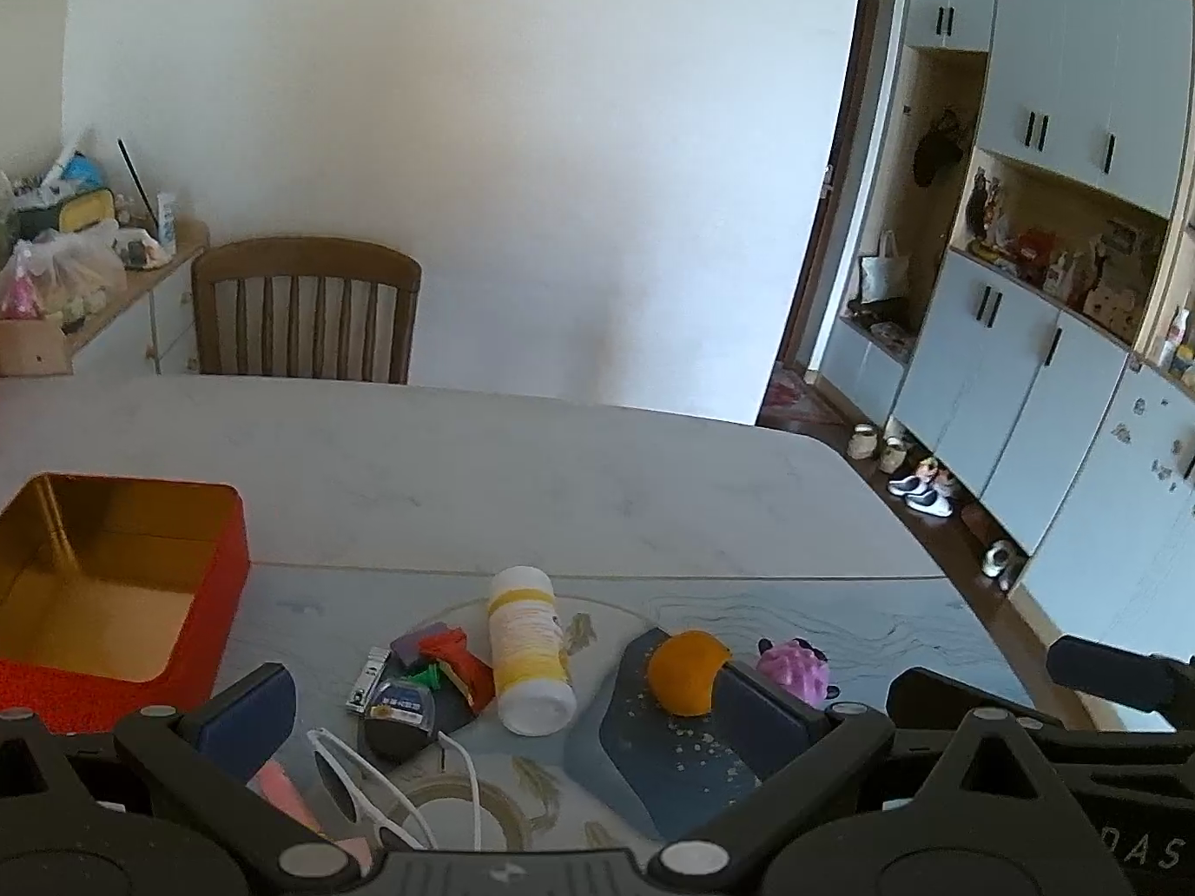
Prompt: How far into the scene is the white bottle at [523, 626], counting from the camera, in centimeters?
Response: Estimated at 38.6 centimeters.

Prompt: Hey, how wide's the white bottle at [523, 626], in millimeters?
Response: 41 millimeters

